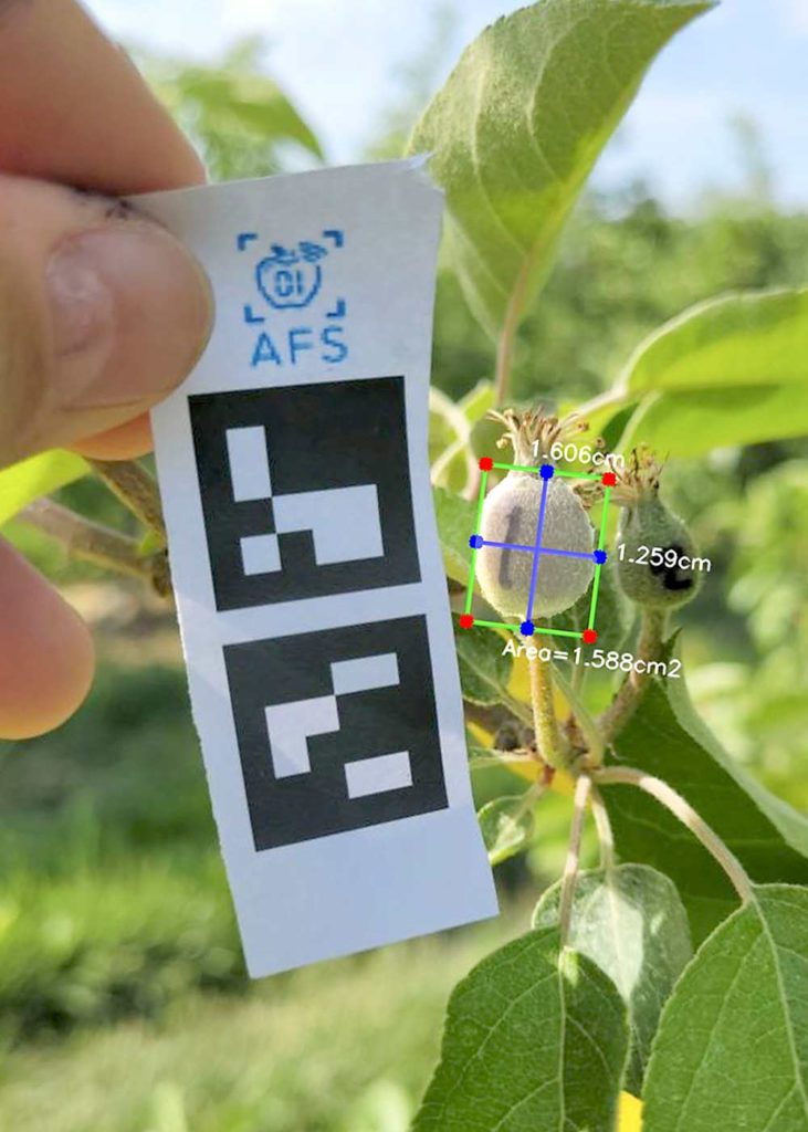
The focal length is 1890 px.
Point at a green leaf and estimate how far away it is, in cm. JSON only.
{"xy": [628, 944], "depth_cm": 20.3}
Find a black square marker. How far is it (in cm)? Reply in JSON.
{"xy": [305, 490], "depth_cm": 18.3}
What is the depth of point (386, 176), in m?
0.180
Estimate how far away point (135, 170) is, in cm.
19.7
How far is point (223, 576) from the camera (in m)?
0.181
